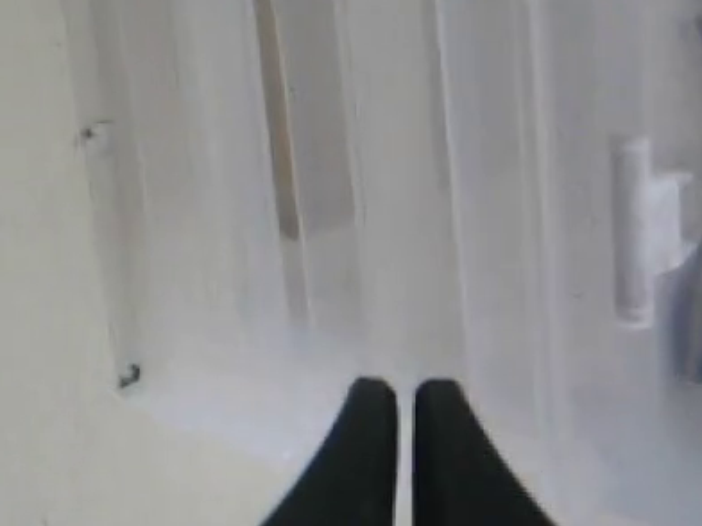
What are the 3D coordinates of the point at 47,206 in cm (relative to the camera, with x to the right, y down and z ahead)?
(-8.9, -1.7, 27.0)

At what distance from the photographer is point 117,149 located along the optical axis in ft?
0.930

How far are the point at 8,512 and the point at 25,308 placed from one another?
0.058m

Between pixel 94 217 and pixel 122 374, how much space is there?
0.051 meters

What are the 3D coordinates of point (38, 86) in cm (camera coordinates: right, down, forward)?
(-9.1, -5.2, 26.5)

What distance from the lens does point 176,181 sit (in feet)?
0.979

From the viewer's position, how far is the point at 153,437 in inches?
11.83

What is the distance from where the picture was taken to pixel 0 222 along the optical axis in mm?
261

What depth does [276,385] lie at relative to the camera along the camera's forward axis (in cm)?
33.0

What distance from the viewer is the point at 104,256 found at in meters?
0.283

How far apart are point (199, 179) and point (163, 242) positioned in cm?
2.4

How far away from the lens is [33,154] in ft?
0.871

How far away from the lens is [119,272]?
287 millimetres

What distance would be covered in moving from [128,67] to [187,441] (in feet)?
0.412

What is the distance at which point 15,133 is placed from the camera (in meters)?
0.262

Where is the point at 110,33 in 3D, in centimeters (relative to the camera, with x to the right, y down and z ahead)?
(-7.5, -7.2, 27.9)

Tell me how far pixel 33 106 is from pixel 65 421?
3.72 inches
